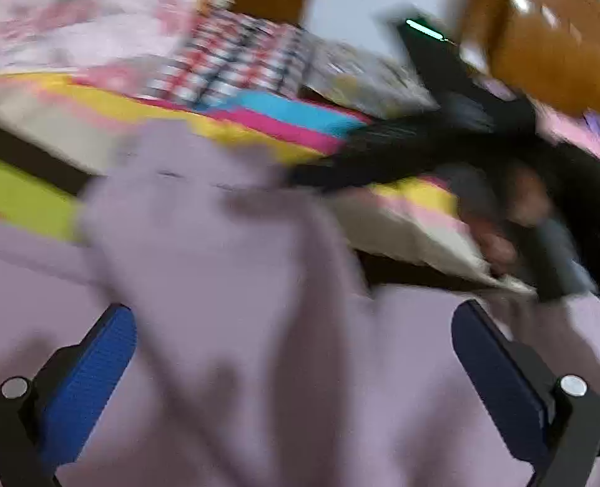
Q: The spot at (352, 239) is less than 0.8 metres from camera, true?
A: Yep
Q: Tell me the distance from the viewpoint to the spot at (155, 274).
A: 0.226 metres
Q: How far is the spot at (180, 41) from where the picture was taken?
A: 0.850 metres
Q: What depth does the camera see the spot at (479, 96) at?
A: 0.191 metres
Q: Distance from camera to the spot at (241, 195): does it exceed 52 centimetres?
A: Nope
